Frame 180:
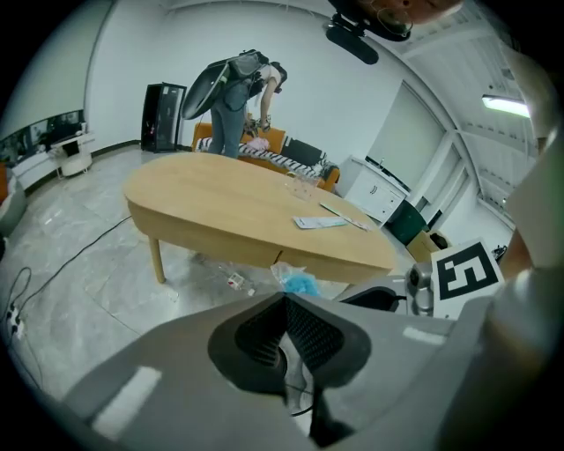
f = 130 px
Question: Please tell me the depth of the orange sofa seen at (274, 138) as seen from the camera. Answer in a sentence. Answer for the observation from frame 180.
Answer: The orange sofa seen at (274, 138) sits about 154.2 cm away.

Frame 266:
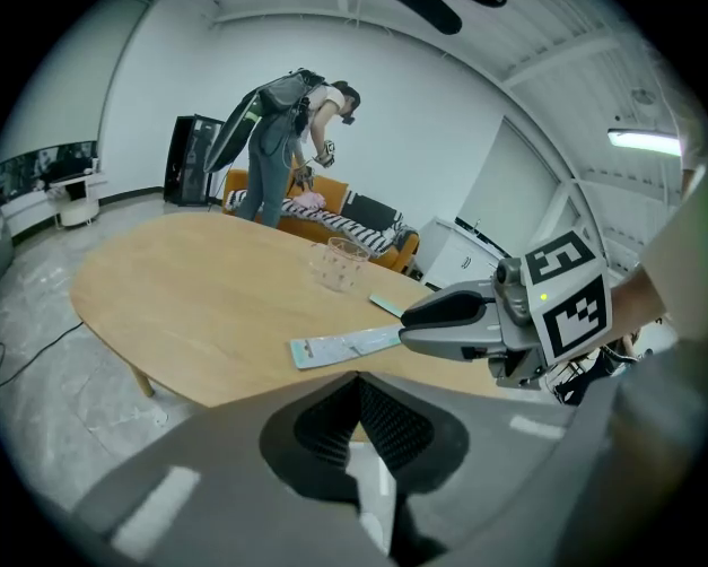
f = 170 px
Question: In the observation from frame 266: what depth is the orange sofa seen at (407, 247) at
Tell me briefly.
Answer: 131.8 cm from the camera.

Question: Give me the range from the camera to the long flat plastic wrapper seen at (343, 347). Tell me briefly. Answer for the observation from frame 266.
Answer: Close to 22.9 cm.

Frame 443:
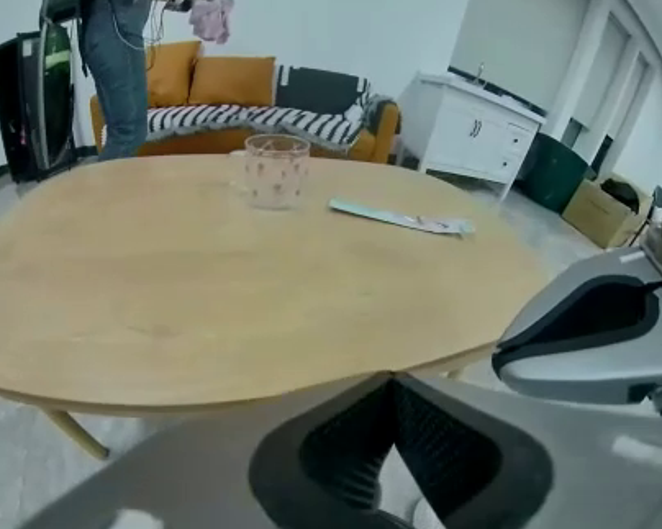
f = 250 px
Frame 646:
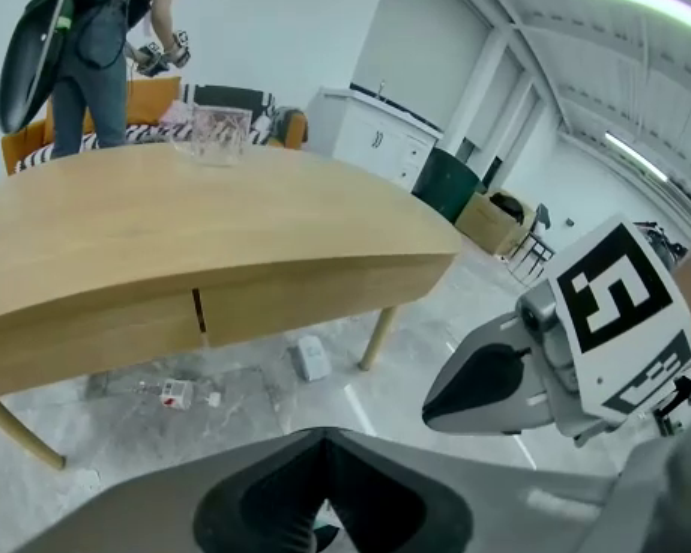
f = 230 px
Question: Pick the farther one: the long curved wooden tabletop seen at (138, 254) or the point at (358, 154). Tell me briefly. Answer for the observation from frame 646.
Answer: the point at (358, 154)

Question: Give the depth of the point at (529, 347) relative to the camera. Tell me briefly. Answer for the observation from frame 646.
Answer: 12.8 cm from the camera.

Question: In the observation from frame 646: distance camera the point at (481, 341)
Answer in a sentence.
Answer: The camera is 16.4 cm from the point at (481, 341).

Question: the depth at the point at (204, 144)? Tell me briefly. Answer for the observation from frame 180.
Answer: About 118.2 cm.

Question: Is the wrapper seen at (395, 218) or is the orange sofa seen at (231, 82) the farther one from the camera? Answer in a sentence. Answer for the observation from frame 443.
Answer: It's the orange sofa.

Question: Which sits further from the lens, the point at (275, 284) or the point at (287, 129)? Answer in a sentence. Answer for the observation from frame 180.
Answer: The point at (287, 129), it's more distant.

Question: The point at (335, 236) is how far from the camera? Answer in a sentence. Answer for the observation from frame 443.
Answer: The camera is 31.9 cm from the point at (335, 236).

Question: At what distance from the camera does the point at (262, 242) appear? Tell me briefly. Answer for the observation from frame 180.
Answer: Depth: 24.0 cm.

